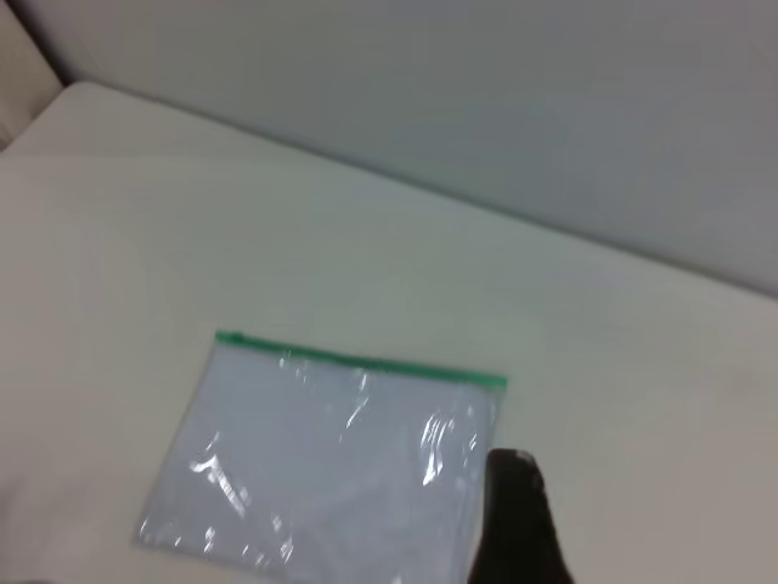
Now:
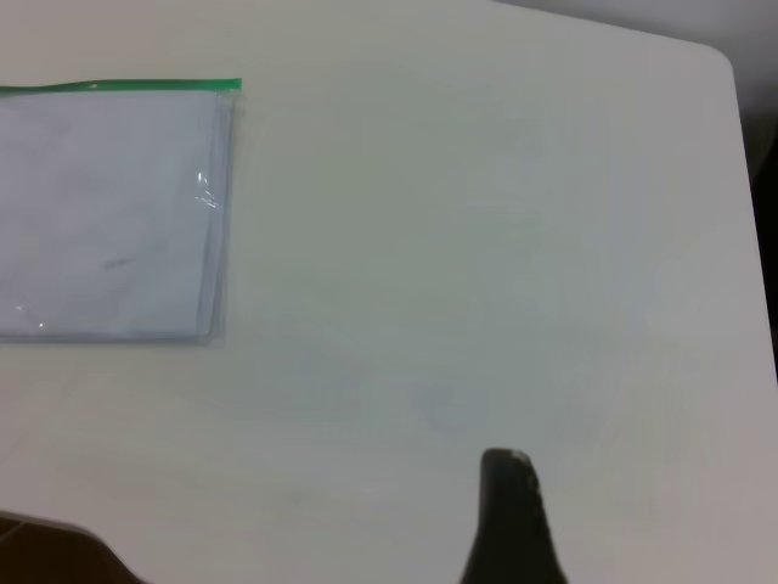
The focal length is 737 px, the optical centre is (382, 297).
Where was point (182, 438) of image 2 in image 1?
out of view
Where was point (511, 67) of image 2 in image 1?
[761, 404]
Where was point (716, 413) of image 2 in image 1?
out of view
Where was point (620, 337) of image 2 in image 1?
out of view
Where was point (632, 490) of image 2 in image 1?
out of view
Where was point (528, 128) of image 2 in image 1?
[766, 477]
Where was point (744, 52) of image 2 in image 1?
out of view
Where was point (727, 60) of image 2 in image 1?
out of view
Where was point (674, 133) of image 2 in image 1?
out of view
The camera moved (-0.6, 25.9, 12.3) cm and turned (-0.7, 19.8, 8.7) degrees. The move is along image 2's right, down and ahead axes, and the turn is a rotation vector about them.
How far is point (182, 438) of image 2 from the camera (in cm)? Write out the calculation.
Match in image 1: out of view, so can't triangulate
Depth by eye: about 46.0 cm
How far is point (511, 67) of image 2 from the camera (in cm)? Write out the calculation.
Match in image 1: (761, 404)
Lens distortion: small
With the camera's turn undone = (761, 404) rotated by (0.7, -19.8, -8.7) degrees = (488, 350)
Parallax in y = 350 - 67 = 283 px
Pixels from centre = 350 - 297 = 53 px
Depth = (focal length * move down - pixels from centre * move ahead) / parallax = (737 * 25.9 - 53 * 12.3) / 283 = (19088.3 - 651.9) / 283 = 18436.4 / 283 = 65.1 cm
